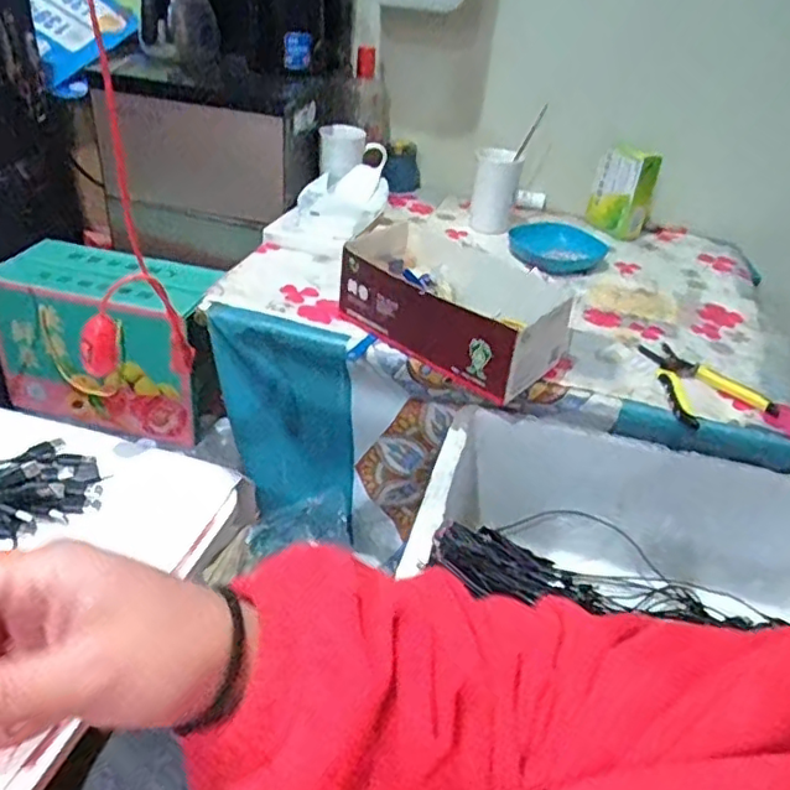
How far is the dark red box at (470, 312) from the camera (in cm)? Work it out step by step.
Endpoints: (343, 252), (563, 355)
Actual size ≈ 28.8 cm
Size in the image = √((563 − 343)² + (355 − 252)²) = 243 px
Focal length ≈ 700 px
Depth = focal length × actual size / size in the image = 700 × 28.8 / 243 = 83.0 cm
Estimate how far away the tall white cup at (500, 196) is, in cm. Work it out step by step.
Endpoints: (502, 148), (489, 235)
Actual size ≈ 14.6 cm
Size in the image = √((502 − 489)² + (235 − 148)²) = 88 px
Depth = focal length × actual size / size in the image = 700 × 14.6 / 88 = 116.1 cm
